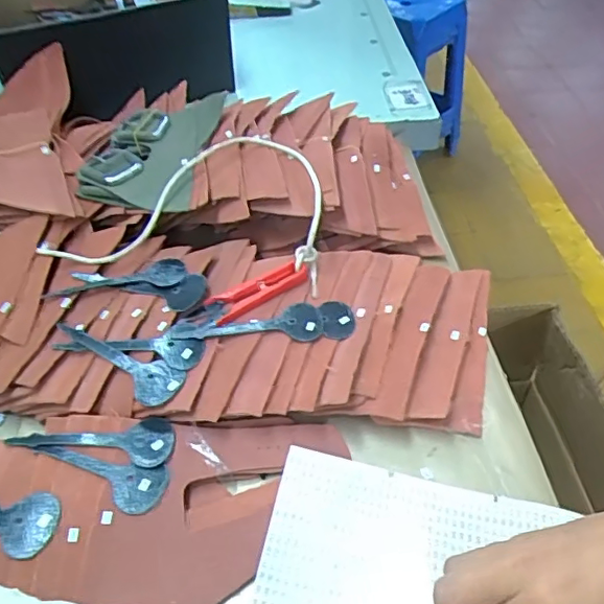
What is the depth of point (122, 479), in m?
0.370
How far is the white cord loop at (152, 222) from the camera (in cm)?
50.7
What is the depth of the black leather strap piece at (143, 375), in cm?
41.8
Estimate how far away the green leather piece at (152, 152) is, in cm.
54.6
